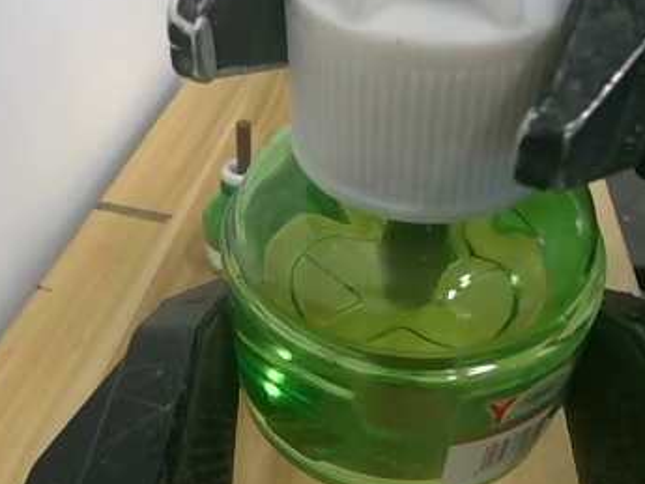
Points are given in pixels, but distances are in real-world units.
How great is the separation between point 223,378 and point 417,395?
0.023 meters

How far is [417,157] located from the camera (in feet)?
0.198

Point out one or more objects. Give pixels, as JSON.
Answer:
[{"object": "green glass liquid bottle", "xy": [401, 335]}]

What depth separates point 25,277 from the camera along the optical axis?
14.59 inches

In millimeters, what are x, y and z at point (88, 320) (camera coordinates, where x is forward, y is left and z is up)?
(342, 108, -36)

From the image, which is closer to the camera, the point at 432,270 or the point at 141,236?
the point at 432,270

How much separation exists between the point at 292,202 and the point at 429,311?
1.8 centimetres

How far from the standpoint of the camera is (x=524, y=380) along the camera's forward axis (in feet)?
0.238

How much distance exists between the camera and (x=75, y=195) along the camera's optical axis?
0.420 metres

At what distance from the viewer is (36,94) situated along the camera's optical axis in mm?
371

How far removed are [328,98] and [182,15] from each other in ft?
0.050

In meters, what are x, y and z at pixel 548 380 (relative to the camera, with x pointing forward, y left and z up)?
(0.075, -0.023, -0.014)

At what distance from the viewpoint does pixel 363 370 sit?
7.1 cm

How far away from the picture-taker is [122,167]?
0.485 meters

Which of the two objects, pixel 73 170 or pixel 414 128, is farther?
pixel 73 170

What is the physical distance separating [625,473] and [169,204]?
0.374 metres

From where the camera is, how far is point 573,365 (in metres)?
0.078

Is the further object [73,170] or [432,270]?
[73,170]
